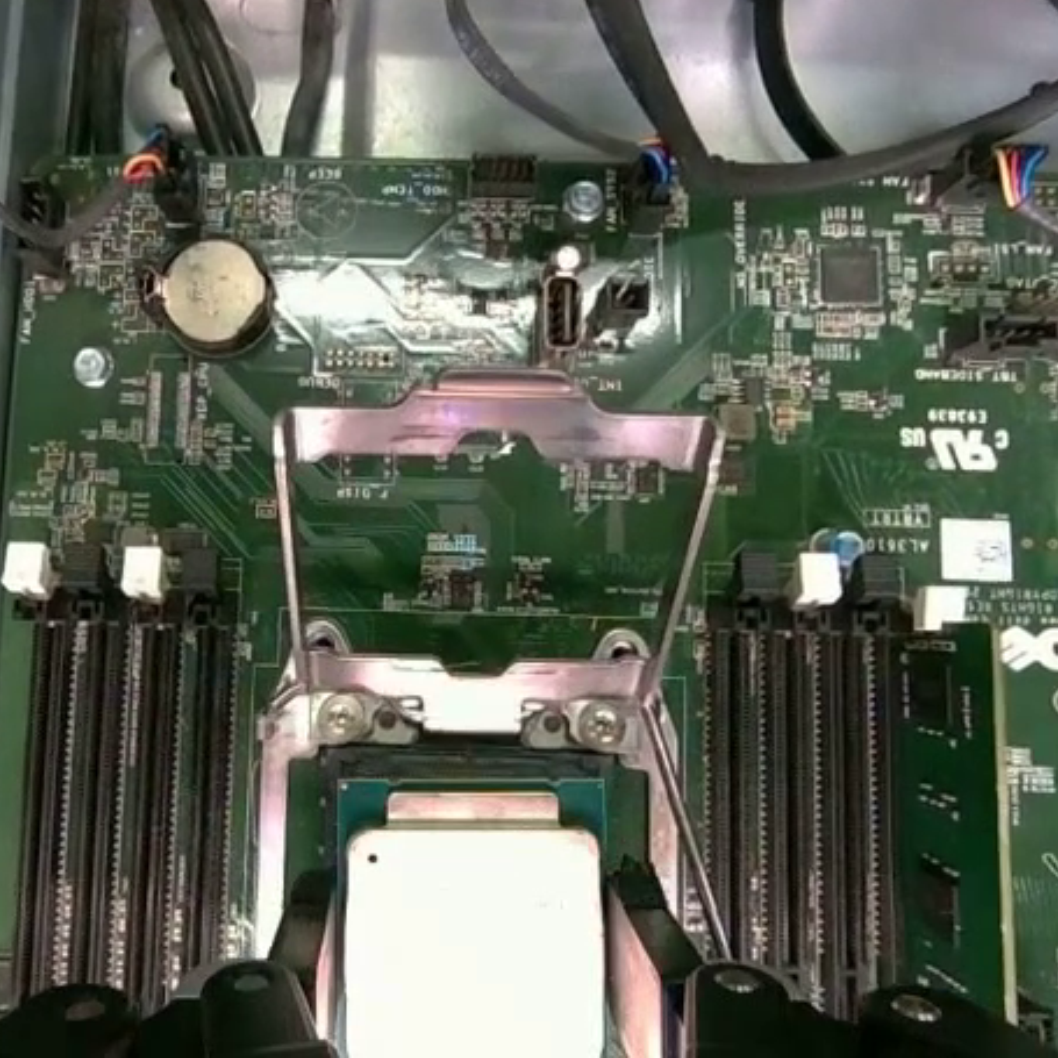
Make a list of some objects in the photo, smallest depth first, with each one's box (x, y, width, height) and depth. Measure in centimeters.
- black memory slot: [818, 632, 33, 384], 16.3 cm
- black memory slot: [788, 630, 35, 363], 16.4 cm
- black memory slot: [705, 628, 39, 328], 16.5 cm
- black memory slot: [12, 621, 58, 381], 16.6 cm
- black memory slot: [765, 632, 35, 338], 16.6 cm
- metal CPU socket bracket: [256, 370, 469, 579], 16.6 cm
- black memory slot: [735, 628, 35, 337], 16.6 cm
- black memory slot: [126, 623, 55, 386], 16.7 cm
- black memory slot: [84, 619, 42, 367], 16.9 cm
- black memory slot: [186, 625, 51, 342], 16.9 cm
- black memory slot: [63, 621, 42, 363], 16.9 cm

